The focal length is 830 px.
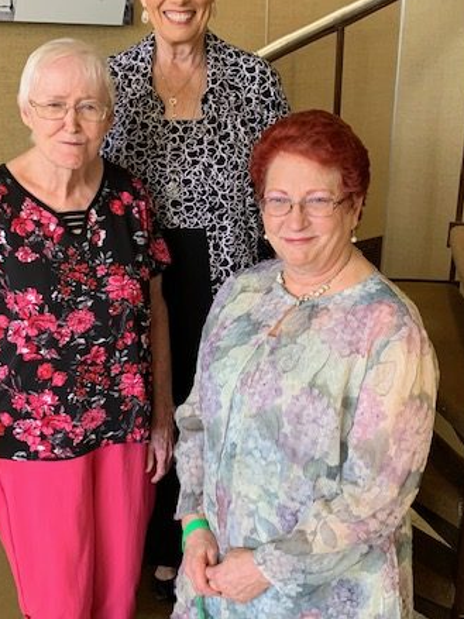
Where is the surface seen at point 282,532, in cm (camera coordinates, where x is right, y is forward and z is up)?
(9, 143, -38)

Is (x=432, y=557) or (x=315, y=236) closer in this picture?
(x=315, y=236)

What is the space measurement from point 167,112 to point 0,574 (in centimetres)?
146

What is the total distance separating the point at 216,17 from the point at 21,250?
1.52 m

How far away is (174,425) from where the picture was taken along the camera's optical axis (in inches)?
74.5

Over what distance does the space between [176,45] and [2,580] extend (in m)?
1.62

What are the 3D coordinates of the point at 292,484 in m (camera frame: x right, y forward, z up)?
(0.10, 1.40, -0.30)

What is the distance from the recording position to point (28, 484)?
165cm

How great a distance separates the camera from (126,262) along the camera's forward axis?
5.32 feet

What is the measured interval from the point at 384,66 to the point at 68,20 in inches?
68.2

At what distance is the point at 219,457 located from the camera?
1505 millimetres

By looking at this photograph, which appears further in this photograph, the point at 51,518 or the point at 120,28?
the point at 120,28

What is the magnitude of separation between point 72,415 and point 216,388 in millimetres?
314

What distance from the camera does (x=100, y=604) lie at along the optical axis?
1.85 m

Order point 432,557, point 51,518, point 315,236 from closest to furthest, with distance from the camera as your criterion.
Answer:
point 315,236 → point 51,518 → point 432,557

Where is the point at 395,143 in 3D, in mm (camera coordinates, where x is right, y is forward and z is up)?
(723, 3703, 735)

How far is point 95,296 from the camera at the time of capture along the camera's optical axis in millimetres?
1588

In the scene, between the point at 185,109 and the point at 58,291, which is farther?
the point at 185,109

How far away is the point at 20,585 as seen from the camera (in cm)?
175

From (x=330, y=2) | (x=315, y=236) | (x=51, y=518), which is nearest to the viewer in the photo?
(x=315, y=236)

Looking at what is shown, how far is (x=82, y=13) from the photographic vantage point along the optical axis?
2.29m

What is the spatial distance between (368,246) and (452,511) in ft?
5.84

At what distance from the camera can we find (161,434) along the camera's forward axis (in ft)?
5.99
